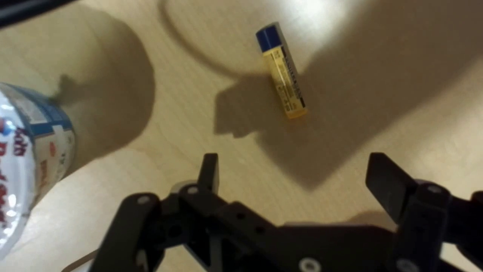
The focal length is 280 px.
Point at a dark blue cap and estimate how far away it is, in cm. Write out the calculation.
Location: (267, 34)
Opposite edges: (264, 28), (272, 48)
Apparent size = sqrt((272 - 264)**2 + (48 - 28)**2) = 22 px
Physical size ~ 1.5 cm
Depth = focal length * physical size / apparent size = 280 * 1.5 / 22 = 19.1 cm
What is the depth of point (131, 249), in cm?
8.3
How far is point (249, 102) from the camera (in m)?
0.210
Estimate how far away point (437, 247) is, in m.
0.076
